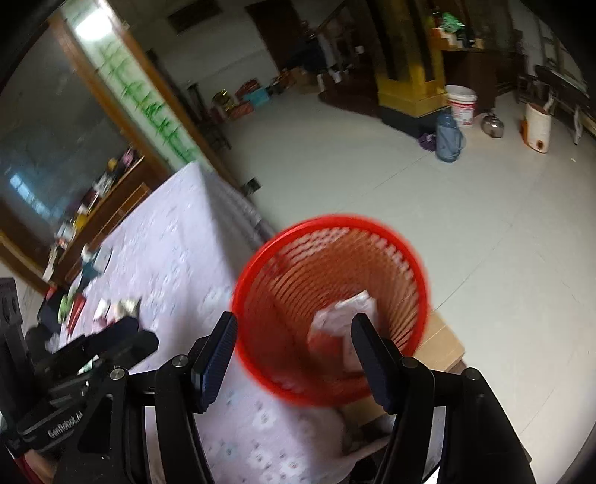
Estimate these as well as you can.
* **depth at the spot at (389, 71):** 119.8 centimetres
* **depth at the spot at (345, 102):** 216.9 centimetres
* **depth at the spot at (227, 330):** 10.0 centimetres
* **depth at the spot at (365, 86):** 189.6 centimetres
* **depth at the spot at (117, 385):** 5.2 centimetres
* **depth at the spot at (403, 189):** 126.1 centimetres
